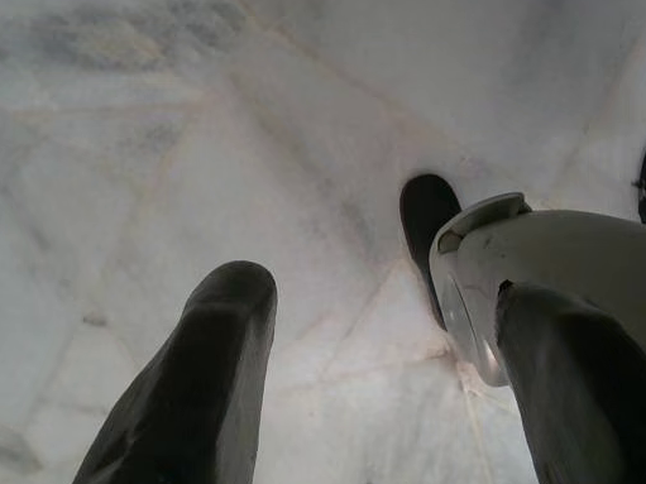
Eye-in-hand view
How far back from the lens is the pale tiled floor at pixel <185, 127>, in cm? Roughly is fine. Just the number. 61
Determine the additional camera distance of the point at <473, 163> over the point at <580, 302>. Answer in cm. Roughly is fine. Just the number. 51
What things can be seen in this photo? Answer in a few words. Dark gripper fingers, a black shoe-like object, a rounded grey object, a marbled floor
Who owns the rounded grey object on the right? The photo doesn't show who owns it, so I can't tell.
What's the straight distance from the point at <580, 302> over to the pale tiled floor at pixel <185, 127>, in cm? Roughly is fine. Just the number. 59
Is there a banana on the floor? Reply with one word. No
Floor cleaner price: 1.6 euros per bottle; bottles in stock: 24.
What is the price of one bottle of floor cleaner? One bottle of floor cleaner costs 1.6 euros.
